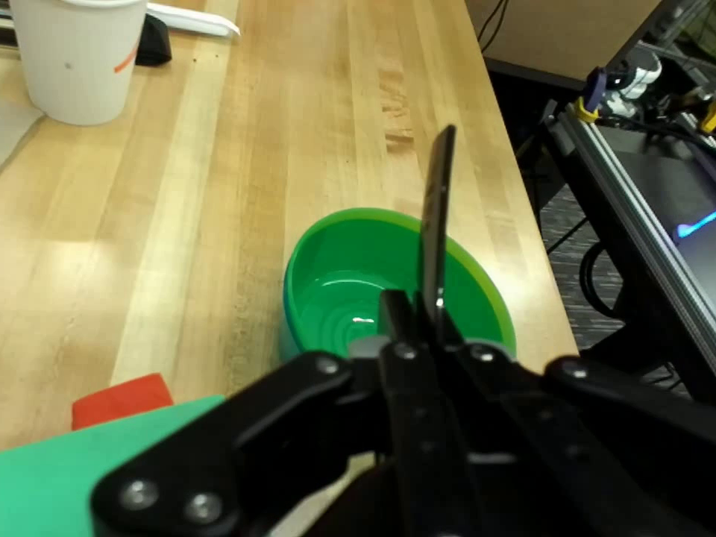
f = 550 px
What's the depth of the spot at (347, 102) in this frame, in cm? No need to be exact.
Looks like 46 cm.

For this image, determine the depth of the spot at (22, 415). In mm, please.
Estimated at 231 mm.

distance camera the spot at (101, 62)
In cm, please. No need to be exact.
The spot at (101, 62) sits about 30 cm away.

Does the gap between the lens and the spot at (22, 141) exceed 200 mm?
Yes

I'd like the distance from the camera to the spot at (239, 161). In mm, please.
It's about 373 mm away.

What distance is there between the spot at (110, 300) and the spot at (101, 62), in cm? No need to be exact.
Somewhere around 14 cm.

